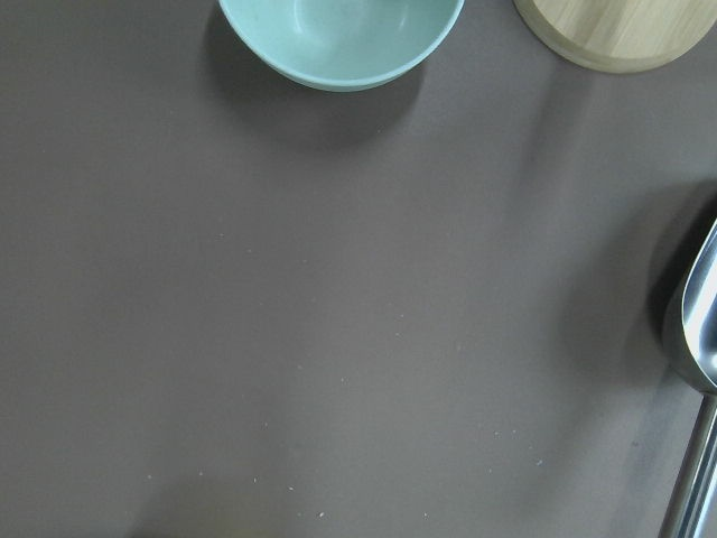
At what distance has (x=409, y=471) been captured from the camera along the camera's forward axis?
32.1 centimetres

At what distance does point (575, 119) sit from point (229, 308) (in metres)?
0.247

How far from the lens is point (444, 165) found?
0.323 metres

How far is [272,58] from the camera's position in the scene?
0.265 metres

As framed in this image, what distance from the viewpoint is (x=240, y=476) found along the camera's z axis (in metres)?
0.315

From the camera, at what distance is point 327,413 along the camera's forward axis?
31.8 cm

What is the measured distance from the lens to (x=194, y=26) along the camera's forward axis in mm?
315

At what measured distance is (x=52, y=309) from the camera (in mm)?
309

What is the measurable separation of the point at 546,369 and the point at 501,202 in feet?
0.356

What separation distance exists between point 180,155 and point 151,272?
0.073 metres

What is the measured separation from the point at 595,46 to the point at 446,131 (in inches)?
4.14

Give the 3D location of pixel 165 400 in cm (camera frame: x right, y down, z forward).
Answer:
(-11.7, 8.0, 31.2)

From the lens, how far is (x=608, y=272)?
0.328 m

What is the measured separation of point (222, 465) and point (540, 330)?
21.3cm

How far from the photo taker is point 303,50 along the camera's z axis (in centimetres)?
30.8

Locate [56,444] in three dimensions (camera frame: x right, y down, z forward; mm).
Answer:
(-181, 106, 309)

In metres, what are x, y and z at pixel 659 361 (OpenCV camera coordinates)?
(0.191, 0.060, 0.329)

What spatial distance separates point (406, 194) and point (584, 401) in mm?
172
